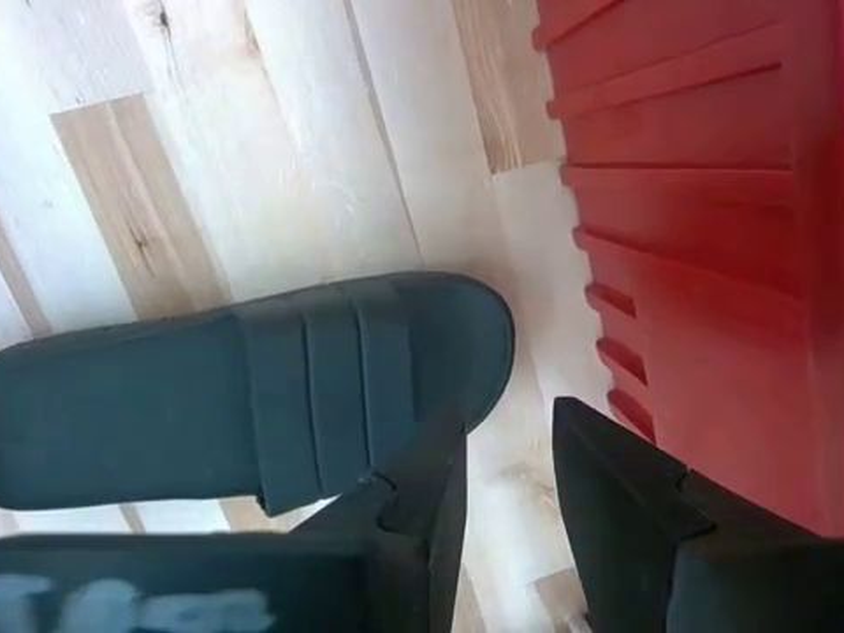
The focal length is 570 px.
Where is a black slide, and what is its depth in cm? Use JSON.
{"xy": [262, 396], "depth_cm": 21.6}
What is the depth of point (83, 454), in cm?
24.2
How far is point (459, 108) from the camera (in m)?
0.27
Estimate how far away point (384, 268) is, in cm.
28.0
